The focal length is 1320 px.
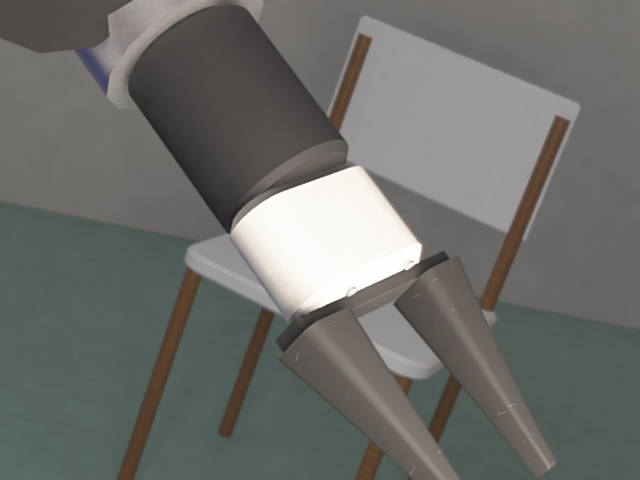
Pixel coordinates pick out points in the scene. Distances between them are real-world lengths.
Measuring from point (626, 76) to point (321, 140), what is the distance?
3450mm

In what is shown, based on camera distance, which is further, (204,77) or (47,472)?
(47,472)

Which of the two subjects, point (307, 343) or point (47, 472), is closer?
point (307, 343)

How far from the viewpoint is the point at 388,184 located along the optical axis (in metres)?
3.686

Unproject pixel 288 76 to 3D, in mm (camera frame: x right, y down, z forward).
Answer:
(-12, -63, 507)

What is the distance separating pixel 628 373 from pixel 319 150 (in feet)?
11.131

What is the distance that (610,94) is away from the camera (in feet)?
12.491

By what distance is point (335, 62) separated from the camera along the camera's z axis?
11.436ft

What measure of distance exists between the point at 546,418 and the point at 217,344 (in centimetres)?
84.5

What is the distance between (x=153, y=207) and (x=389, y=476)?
1.169 metres

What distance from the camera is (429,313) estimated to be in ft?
1.670

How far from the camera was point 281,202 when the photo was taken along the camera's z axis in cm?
48.4

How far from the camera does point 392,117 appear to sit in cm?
232.6

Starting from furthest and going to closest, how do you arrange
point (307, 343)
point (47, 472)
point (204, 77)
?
point (47, 472) > point (204, 77) > point (307, 343)

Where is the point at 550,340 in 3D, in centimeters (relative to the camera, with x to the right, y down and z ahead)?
(66.1, 28.8, 378.4)

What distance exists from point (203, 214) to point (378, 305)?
3052mm

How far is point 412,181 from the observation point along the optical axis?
7.640ft

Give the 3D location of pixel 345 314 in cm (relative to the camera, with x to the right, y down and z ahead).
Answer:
(0.9, 2.7, 47.0)

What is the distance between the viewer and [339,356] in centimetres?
46.1

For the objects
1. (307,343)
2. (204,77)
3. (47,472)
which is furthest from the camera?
(47,472)

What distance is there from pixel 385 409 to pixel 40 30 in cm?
19.7

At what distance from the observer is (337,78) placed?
11.503ft
